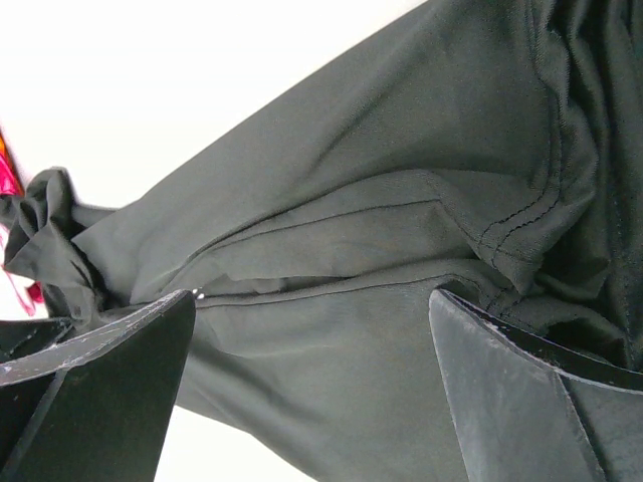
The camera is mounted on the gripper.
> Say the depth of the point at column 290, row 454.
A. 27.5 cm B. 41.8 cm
A
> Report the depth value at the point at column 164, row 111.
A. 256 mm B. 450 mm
A
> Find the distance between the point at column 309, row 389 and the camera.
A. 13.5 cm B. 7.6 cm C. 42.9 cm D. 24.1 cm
D
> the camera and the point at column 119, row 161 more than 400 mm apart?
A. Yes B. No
B
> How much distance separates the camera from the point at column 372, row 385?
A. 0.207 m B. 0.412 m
A
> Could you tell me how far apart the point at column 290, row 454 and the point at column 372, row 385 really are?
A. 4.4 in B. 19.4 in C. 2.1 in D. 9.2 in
A
